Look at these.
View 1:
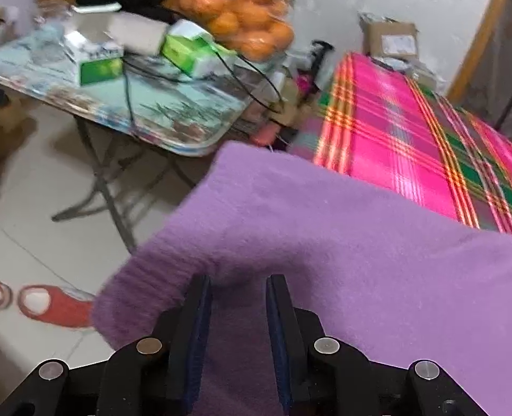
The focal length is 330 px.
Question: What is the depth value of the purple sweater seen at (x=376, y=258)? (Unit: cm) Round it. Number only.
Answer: 16

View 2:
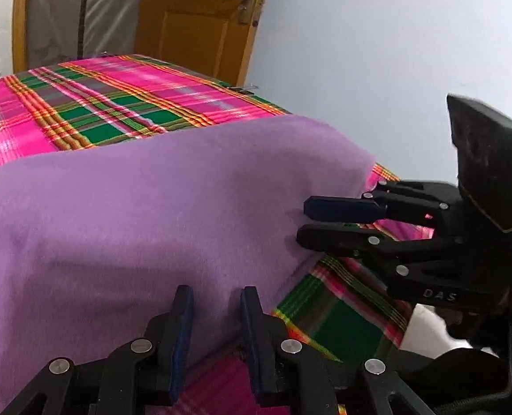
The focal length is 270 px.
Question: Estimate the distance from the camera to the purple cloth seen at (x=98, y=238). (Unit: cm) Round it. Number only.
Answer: 12

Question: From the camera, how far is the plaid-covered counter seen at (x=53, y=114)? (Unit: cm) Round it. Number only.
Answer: 25

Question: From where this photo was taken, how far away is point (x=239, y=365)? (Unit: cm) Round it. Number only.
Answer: 11

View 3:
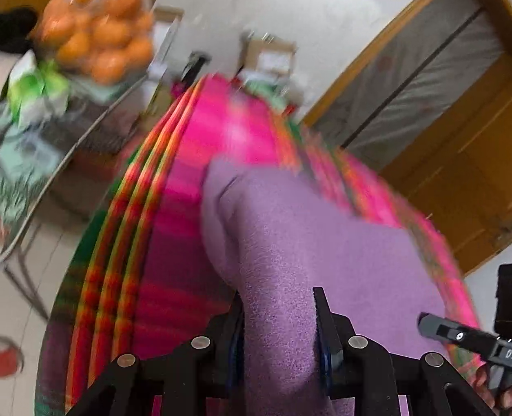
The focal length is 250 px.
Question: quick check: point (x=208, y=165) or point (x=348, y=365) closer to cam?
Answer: point (x=348, y=365)

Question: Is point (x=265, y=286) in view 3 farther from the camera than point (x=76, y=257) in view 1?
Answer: no

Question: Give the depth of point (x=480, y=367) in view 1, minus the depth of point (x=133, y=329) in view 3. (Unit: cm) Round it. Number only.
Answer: 3

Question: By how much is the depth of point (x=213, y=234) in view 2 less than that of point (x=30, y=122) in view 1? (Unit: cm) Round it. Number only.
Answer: 104

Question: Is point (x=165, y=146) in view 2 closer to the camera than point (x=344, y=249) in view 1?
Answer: no

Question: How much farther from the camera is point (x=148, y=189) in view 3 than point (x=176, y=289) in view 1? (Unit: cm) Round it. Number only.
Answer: 4

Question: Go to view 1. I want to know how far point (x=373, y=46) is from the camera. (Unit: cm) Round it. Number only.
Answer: 110

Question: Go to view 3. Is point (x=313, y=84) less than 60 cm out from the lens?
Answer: no

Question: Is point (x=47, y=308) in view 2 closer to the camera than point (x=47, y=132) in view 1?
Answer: yes

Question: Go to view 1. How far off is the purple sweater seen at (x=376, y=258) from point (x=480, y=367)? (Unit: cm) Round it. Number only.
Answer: 9

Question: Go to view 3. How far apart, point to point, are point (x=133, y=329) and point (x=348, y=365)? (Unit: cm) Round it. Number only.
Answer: 10

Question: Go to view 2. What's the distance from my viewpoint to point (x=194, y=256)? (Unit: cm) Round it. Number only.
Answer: 13

